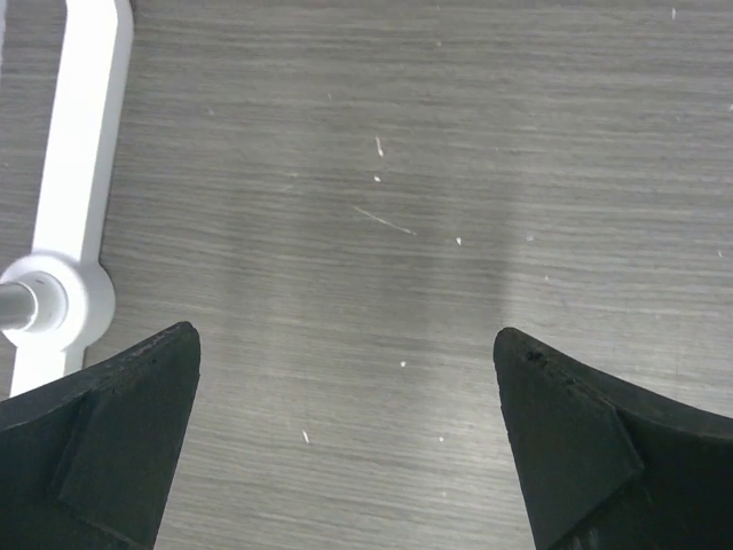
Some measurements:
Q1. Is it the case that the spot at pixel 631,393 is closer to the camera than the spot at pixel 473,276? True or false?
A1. True.

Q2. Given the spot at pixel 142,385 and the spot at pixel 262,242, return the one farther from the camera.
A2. The spot at pixel 262,242.

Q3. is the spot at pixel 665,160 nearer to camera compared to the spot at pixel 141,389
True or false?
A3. False.

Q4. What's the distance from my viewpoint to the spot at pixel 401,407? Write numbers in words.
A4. Two hundred seventy millimetres.

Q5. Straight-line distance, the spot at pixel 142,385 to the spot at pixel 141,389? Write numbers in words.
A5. One millimetre.

